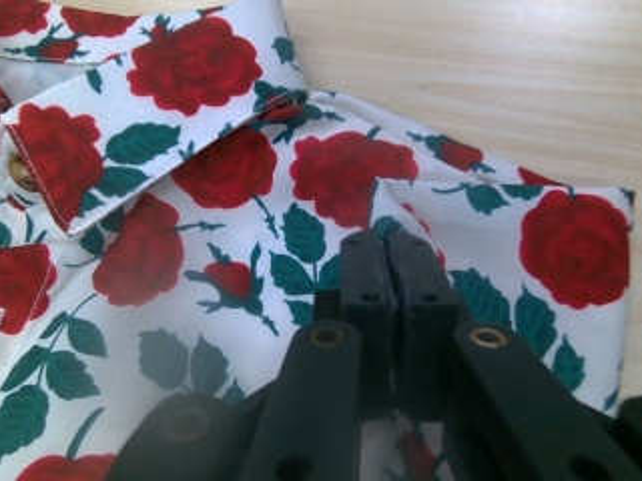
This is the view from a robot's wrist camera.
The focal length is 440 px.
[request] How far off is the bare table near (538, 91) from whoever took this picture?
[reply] I'd say 0.154m.
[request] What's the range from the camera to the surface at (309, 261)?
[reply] That's 0.141m.
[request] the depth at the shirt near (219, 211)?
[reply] I'd estimate 0.147m.
